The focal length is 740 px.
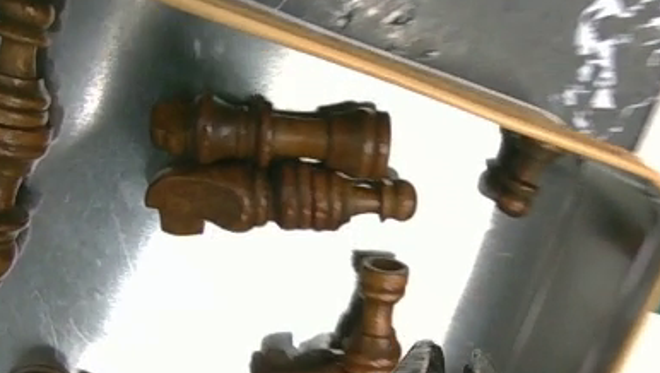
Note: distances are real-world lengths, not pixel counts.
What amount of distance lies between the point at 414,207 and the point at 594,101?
0.208 ft

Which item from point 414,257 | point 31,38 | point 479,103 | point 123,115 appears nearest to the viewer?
point 479,103

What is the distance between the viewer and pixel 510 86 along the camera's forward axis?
0.659 feet

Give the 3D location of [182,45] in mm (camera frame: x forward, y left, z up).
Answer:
(186, 33, 32)

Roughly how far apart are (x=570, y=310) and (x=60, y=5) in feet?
0.478

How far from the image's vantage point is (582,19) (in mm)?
199

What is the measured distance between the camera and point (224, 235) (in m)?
0.200

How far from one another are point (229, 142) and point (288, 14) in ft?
0.116

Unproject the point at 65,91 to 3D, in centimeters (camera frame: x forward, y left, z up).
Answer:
(18.6, 5.9, 2.1)

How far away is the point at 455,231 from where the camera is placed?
208 mm

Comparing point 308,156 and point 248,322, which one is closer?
point 308,156

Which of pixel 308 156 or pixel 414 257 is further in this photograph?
pixel 414 257

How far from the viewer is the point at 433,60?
7.73 inches

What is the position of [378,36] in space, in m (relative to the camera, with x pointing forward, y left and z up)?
(0.193, -0.013, 0.037)

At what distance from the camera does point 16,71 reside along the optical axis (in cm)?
16.9

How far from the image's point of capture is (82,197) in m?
0.192

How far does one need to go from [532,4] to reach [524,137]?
0.116ft

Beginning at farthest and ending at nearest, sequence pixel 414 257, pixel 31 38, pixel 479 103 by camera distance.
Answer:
1. pixel 414 257
2. pixel 31 38
3. pixel 479 103

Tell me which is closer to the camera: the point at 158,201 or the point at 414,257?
the point at 158,201

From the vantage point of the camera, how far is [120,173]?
19.2 centimetres

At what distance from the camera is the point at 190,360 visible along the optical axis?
208 mm

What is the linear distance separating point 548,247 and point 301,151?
82 mm

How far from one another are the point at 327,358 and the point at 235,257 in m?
0.039
